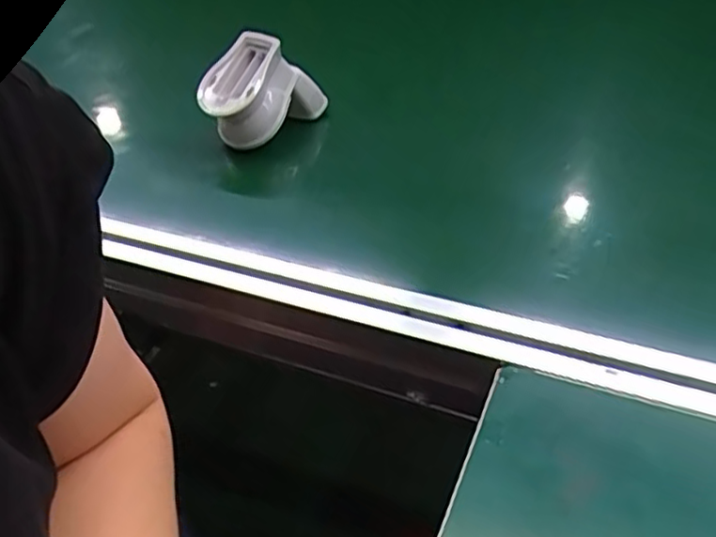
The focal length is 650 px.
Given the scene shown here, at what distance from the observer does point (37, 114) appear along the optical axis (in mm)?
264

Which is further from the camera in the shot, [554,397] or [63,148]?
[554,397]

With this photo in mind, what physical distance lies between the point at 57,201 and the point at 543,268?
64.8 centimetres

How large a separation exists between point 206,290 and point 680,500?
0.327 m

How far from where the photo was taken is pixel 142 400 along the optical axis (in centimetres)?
37.1

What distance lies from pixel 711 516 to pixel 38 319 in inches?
14.54

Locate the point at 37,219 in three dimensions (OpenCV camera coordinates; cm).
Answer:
(-12.2, -1.9, 25.0)

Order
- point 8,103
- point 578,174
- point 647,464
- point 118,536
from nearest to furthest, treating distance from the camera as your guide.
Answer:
point 8,103, point 118,536, point 647,464, point 578,174

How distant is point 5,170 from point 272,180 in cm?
37.4

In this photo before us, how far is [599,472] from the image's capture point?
40.0 cm

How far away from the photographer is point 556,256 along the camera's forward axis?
76.9cm

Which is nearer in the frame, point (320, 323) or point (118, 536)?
point (118, 536)

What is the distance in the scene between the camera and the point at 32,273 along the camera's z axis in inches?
9.84

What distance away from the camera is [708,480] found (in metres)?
0.364

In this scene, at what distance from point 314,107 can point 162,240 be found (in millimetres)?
207

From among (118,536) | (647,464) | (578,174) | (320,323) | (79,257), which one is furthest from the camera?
(578,174)

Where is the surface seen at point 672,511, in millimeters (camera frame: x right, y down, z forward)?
(185, 143, 385)

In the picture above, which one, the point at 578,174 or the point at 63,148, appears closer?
the point at 63,148

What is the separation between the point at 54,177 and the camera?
0.859 ft

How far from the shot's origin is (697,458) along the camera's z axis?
1.182 ft

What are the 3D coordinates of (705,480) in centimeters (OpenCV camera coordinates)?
(19.4, 11.8, 36.6)

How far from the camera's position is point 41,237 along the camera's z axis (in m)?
0.252
